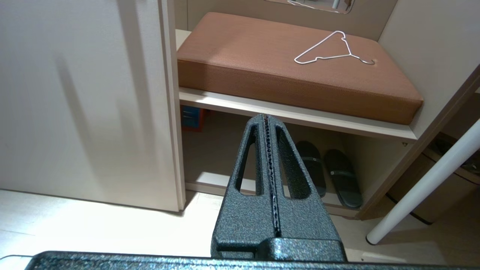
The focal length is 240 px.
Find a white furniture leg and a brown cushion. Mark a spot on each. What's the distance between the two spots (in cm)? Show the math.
White furniture leg: pixel (464, 148), depth: about 54.8 cm
Brown cushion: pixel (239, 50), depth: about 70.3 cm
Gap in the image plane: about 58.9 cm
Depth gap = 70.3 - 54.8 = 15.5 cm
Distance = sqrt(gap in the image plane^2 + depth gap^2) = sqrt(58.9^2 + 15.5^2) = 60.9 cm
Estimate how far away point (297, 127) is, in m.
1.18
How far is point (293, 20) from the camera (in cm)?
95.9
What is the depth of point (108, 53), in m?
0.48
